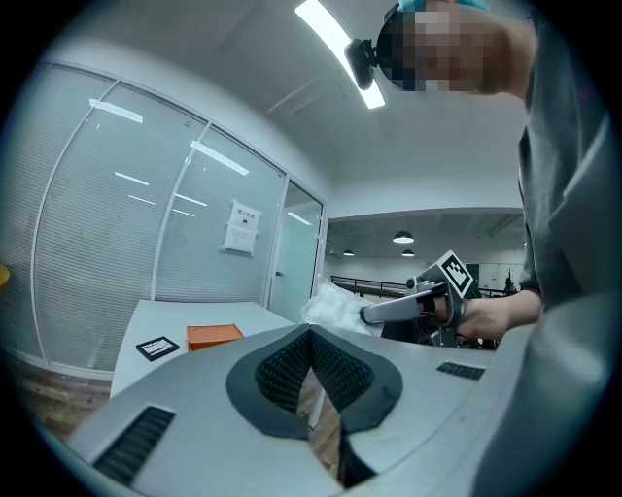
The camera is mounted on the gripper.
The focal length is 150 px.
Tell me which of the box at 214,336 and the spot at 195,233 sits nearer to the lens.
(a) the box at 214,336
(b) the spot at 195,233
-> (a) the box at 214,336
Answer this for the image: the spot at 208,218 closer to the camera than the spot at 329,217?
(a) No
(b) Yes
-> (b) Yes
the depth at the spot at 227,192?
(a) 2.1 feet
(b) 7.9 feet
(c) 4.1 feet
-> (c) 4.1 feet
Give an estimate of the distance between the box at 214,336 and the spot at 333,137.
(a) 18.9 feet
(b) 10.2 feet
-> (b) 10.2 feet
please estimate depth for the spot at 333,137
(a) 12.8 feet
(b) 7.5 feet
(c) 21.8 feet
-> (b) 7.5 feet
